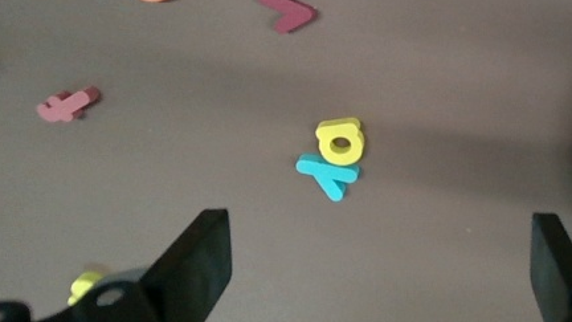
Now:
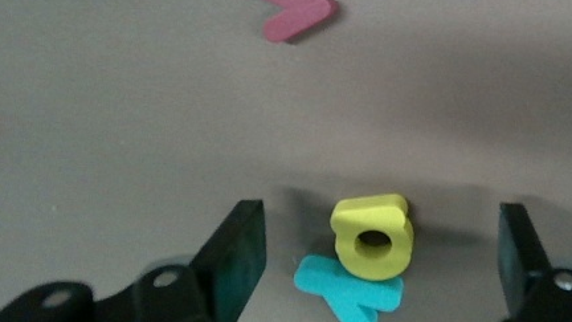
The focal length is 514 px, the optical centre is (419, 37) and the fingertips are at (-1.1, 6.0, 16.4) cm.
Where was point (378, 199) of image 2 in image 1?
[342, 120]
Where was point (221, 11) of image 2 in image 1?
[248, 15]
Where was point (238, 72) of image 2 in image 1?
[259, 49]
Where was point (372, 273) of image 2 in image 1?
[340, 161]
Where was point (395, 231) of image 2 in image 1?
[353, 137]
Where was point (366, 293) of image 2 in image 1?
[337, 173]
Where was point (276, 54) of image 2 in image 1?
[280, 39]
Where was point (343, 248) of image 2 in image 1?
[323, 147]
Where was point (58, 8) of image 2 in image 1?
[152, 14]
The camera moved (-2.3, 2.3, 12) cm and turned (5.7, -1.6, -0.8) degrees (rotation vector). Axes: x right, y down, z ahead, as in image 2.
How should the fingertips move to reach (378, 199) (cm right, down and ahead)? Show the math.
Match in image 1: (342, 120)
Lens distortion: small
With the camera's turn undone = (342, 120) rotated by (-5.7, 1.6, 0.8) degrees = (354, 172)
Shift in y = 172 − 199 = -27 px
Pixels from centre = 172 − 37 = 135 px
Depth = (focal length × move down − pixels from centre × move ahead) ÷ shift = (514 × 2.3 − 135 × 12) ÷ (-27) = (1182.2 − 1620) ÷ (-27) = -437.8 ÷ (-27) = 16.2 cm
Right of the camera = (x − centre x) × depth ÷ focal length = (378 − 419) × 16.2 ÷ 514 = -1.3 cm
Down from the camera = (y − centre y) × depth ÷ focal length = (199 − 37) × 16.2 ÷ 514 = 5.1 cm
Offset = (right, down, depth) − fingertips = (-1.3, 5.1, 16.2) − (-1.1, 6.0, 16.4) = (-0.2, -0.9, -0.2) cm
Between the fingers? yes
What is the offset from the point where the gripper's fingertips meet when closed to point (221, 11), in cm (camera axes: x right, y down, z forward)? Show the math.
Match in image 1: (248, 15)
Lens distortion: small
With the camera's turn undone = (248, 15) rotated by (-5.7, 1.6, 0.8) degrees = (264, 64)
Shift in y = 64 − 11 = 53 px
Pixels from centre = 64 − 37 = 27 px
Depth = (focal length × move down − pixels from centre × move ahead) ÷ shift = (514 × 2.3 − 27 × 12) ÷ 53 = (1182.2 − 324) ÷ 53 = 858.2 ÷ 53 = 16.2 cm
Right of the camera = (x − centre x) × depth ÷ focal length = (221 − 419) × 16.2 ÷ 514 = -6.2 cm
Down from the camera = (y − centre y) × depth ÷ focal length = (11 − 37) × 16.2 ÷ 514 = -0.8 cm
Offset = (right, down, depth) − fingertips = (-6.2, -0.8, 16.2) − (-1.1, 6.0, 16.4) = (-5.1, -6.8, -0.2) cm
Between the fingers? no
